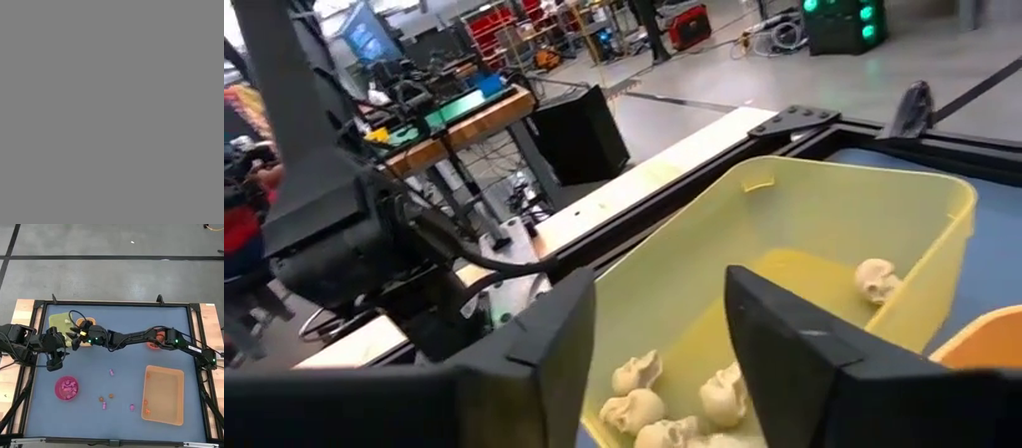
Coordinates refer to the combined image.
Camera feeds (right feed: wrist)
<question>Forward distance along the gripper's axis, fingertips to the green tray at pixel (x=810, y=237)? Give it in millimeters. Digits only.</question>
<answer>146</answer>
<question>To center the gripper on the green tray at pixel (x=810, y=237), go left or right?</question>
<answer>right</answer>
